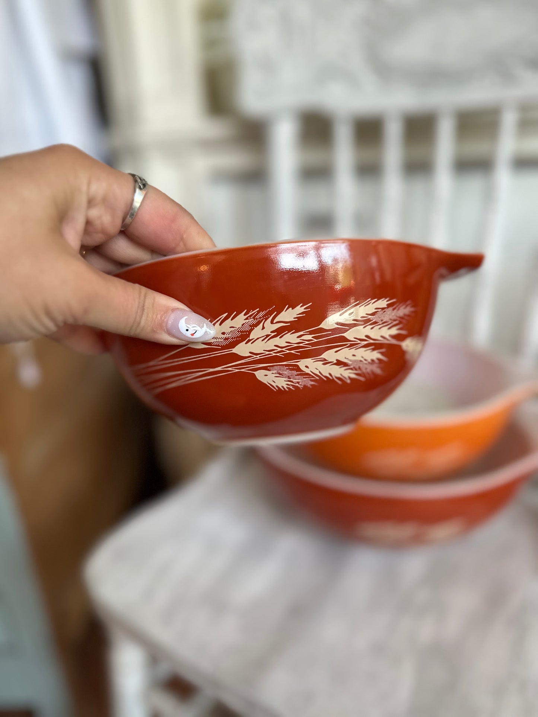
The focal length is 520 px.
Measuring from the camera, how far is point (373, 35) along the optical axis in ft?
1.71

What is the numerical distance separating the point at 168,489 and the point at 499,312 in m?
0.81

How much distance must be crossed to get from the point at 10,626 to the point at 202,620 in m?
0.54

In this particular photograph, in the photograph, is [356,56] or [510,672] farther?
[356,56]

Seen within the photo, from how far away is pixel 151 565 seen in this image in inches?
17.4

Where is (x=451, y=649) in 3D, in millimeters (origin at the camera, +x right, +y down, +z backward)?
(127, 203, -361)

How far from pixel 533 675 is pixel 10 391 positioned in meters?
0.66

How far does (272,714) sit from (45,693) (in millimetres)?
664

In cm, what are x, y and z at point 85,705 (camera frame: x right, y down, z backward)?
(-32, 61, -91)

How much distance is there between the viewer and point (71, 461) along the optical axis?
2.89 feet

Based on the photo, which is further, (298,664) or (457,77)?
(457,77)

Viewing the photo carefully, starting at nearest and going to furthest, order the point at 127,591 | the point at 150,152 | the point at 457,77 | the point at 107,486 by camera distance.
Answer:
the point at 127,591 < the point at 457,77 < the point at 150,152 < the point at 107,486

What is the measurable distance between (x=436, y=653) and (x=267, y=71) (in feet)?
1.86

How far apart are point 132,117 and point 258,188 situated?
0.69 feet

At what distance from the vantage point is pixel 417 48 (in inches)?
20.0

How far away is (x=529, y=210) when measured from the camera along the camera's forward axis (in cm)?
63

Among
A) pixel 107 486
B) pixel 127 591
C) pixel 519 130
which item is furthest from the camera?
pixel 107 486

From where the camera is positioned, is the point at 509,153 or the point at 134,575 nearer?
the point at 134,575

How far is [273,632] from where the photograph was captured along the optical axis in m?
0.38

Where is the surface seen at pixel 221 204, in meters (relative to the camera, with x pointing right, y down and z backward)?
(-0.07, -0.23, -0.76)

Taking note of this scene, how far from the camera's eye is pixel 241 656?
0.36 metres

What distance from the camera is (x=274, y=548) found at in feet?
1.51

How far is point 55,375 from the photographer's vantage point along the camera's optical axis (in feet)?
2.69
